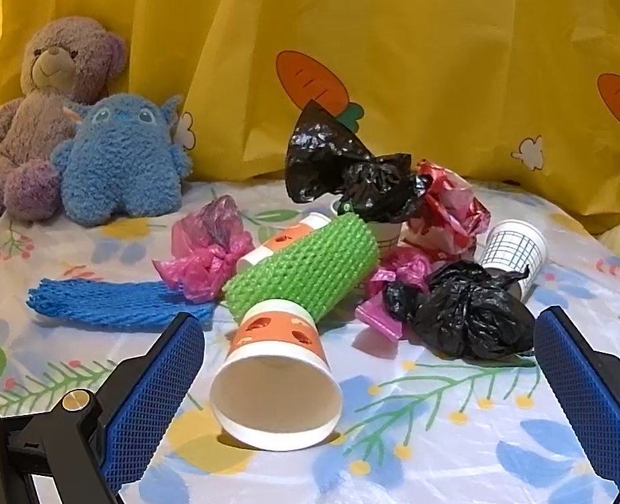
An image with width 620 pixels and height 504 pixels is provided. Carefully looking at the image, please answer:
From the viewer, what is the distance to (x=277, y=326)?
0.757 feet

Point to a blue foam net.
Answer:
[107,306]

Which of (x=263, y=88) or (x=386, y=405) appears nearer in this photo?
(x=386, y=405)

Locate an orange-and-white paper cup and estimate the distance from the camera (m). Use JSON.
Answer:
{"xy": [277, 383], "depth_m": 0.208}

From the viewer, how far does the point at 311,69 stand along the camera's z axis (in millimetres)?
578

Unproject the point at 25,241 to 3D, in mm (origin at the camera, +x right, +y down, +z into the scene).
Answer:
(-340, -1, 399)

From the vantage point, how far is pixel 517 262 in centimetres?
32.3

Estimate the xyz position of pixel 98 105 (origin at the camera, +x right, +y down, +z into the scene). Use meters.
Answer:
(-0.315, -0.199, 0.509)

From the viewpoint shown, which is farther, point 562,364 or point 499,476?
point 499,476

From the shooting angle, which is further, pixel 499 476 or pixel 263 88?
pixel 263 88

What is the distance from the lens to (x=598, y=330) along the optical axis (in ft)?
0.99

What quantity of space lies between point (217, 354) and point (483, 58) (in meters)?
0.48

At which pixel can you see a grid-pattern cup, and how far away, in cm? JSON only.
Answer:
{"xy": [515, 249], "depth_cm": 33.3}

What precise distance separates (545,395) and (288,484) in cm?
18.5

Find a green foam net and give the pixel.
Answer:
(304, 272)

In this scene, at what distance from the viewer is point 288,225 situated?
0.50m

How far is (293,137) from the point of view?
35.2 cm

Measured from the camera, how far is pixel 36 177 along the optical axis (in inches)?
16.40

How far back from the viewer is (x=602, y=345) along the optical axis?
0.925ft

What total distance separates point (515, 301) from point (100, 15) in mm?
726

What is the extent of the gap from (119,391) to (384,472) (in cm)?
17.4
